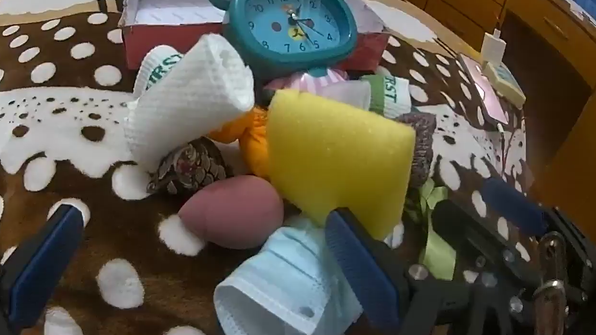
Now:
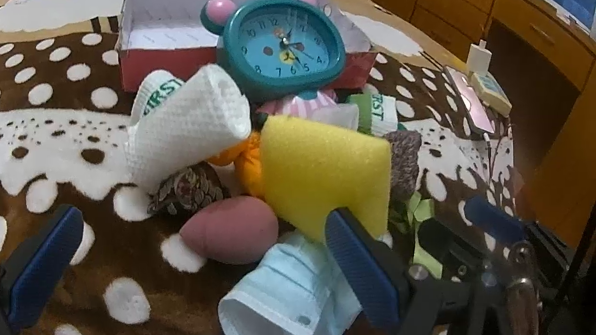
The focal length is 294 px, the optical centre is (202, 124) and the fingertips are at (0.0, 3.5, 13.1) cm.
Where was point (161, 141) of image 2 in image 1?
[161, 115]
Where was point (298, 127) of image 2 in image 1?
[306, 104]
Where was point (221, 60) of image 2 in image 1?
[227, 35]
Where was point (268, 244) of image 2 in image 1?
[272, 228]
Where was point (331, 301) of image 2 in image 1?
[338, 291]
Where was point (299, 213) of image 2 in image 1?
[306, 196]
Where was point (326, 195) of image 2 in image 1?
[335, 178]
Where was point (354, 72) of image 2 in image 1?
[366, 54]
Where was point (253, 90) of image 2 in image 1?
[261, 66]
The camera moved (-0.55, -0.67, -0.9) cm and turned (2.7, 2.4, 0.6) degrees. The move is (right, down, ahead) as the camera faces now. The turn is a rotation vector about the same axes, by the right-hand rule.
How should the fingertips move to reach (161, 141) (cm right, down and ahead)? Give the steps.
Same point in image 1: (161, 115)
Lens distortion: small
Corrected for the turn = (161, 115) rotated by (-2.7, -2.4, -0.6) degrees = (148, 129)
Shift in x = 148 - 161 = -13 px
Pixels from centre = 148 - 202 = -54 px
Depth = (focal length * move right - pixels from centre * move ahead) / shift = (294 * (-0.55) - (-54) * (-0.9)) / (-13) = (-161.7 - 48.6) / (-13) = -210.3 / (-13) = 16.2 cm
Right of the camera = (x - centre x) * depth / focal length = (161 - 202) * 16.2 / 294 = -2.3 cm
Down from the camera = (y - centre y) * depth / focal length = (141 - 124) * 16.2 / 294 = 0.9 cm
From the fingertips = (right, down, depth) - fingertips = (-2.3, 0.9, 16.2) - (0.0, 3.5, 13.1) = (-2.3, -2.6, 3.1) cm
Is that point where the fingertips would close? no
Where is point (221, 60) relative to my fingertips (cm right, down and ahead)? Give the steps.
Same point in image 1: (227, 35)
Lens distortion: too large to triangulate
Depth: about 22.2 cm
Right of the camera: about 1.5 cm
Down from the camera: about -5.0 cm
From the fingertips = (right, down, depth) - fingertips = (1.5, -5.0, 22.2) - (0.0, 3.5, 13.1) = (1.5, -8.5, 9.1) cm
Is that point where the fingertips would close? no
